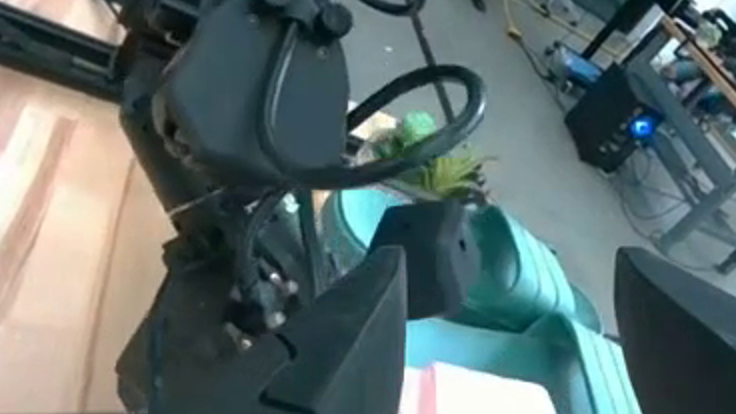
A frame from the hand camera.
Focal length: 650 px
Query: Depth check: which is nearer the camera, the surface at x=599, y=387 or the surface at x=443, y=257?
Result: The surface at x=443, y=257
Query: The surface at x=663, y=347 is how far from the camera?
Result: Approximately 8.5 cm
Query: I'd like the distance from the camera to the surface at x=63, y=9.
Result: Approximately 76.4 cm
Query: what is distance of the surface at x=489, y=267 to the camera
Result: Approximately 51.9 cm
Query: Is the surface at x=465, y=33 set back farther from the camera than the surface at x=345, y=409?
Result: Yes
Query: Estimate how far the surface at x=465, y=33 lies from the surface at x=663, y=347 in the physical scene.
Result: Approximately 415.2 cm
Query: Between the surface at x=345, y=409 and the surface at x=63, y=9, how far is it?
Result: Approximately 80.9 cm
